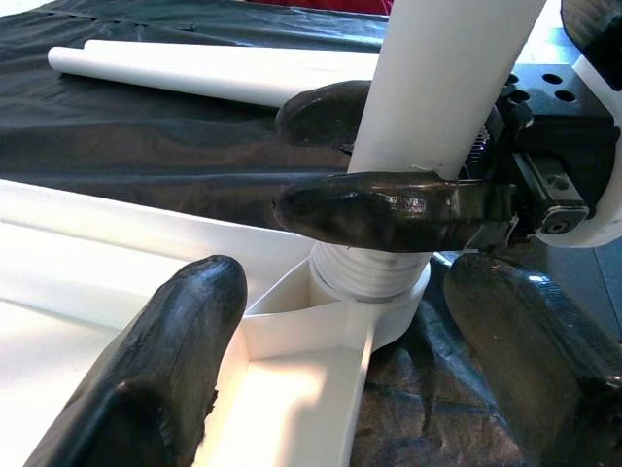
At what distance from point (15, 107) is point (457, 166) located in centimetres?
50.0

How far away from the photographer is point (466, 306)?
91 mm

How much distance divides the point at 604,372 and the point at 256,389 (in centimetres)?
13.2

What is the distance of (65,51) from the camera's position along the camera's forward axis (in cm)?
50.0

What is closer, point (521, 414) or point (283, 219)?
point (521, 414)

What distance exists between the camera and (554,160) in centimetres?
12.1

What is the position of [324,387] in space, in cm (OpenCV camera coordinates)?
(0.3, 6.3, 16.1)

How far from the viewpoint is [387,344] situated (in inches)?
7.03

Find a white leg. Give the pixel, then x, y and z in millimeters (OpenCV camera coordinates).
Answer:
(437, 106), at (34, -36, 112)

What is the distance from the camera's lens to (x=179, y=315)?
0.068m

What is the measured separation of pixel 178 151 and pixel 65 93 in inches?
8.71

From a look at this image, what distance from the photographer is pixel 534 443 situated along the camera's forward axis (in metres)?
0.068

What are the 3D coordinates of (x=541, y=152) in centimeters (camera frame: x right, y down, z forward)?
(7.0, -2.5, 12.1)

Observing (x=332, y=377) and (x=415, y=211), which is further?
(x=332, y=377)

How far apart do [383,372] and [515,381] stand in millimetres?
102

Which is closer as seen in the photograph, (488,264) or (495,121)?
(488,264)

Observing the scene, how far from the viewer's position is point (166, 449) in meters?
0.061

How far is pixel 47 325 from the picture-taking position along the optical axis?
0.196 m
